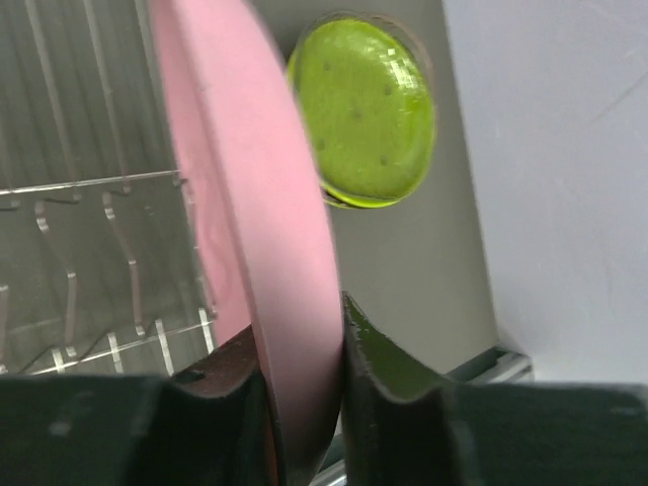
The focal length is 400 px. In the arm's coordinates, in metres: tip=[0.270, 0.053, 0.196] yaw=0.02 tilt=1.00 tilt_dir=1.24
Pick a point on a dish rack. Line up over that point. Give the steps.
Dish rack: at (104, 293)
Where the gripper would land: (207, 279)
Gap right in the picture ≈ -0.071 m
Gap up in the picture ≈ -0.009 m
Picture right, in the arm's axes = (cos(yaw), sin(yaw)) = (cos(0.02), sin(0.02)) = (1.000, 0.020)
Picture up, in the arm's axes = (-sin(yaw), cos(yaw)) = (-0.020, 1.000)
Move = gap right × picture right + gap up × picture up = -0.071 × (1.000, 0.020) + (-0.009) × (-0.020, 1.000) = (-0.071, -0.010) m
New position = tip + move = (0.270, 0.053) + (-0.071, -0.010) = (0.199, 0.043) m
Length of the move = √((-0.071)² + (-0.010)²) = 0.072 m
Lined up before the move (within 0.02 m)? 0.072 ≥ 0.02, so no
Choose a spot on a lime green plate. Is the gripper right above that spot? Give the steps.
Lime green plate: at (360, 86)
Where the gripper would land: (207, 279)
Gap right in the picture ≈ 0.114 m
Gap up in the picture ≈ 0.162 m
Picture right, in the arm's axes = (cos(yaw), sin(yaw)) = (cos(0.02), sin(0.02)) = (1.000, 0.020)
Picture up, in the arm's axes = (-sin(yaw), cos(yaw)) = (-0.020, 1.000)
Move = gap right × picture right + gap up × picture up = 0.114 × (1.000, 0.020) + 0.162 × (-0.020, 1.000) = (0.111, 0.164) m
New position = tip + move = (0.270, 0.053) + (0.111, 0.164) = (0.381, 0.217) m
Length of the move = √(0.111² + 0.164²) = 0.198 m
Lined up (within 0.02 m)? 0.198 ≥ 0.02, so no
